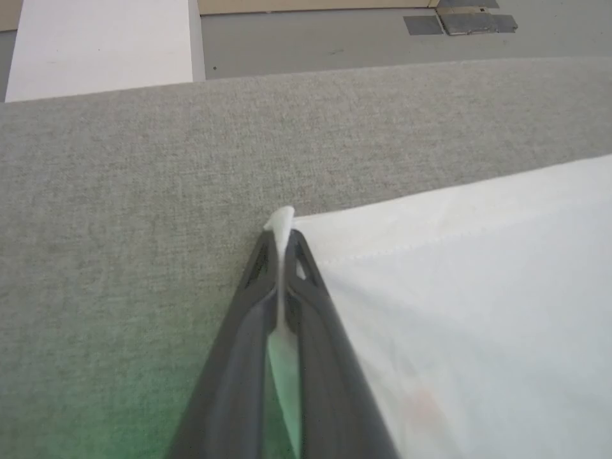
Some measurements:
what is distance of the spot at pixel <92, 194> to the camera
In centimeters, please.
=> 10.2 cm.
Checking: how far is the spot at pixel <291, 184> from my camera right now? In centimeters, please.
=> 11.4 cm.
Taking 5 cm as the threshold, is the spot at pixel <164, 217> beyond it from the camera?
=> Yes.
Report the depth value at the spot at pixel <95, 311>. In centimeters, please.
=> 9.0 cm.
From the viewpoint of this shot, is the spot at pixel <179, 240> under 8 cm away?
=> No.
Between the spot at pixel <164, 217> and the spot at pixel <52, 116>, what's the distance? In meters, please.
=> 0.067 m.
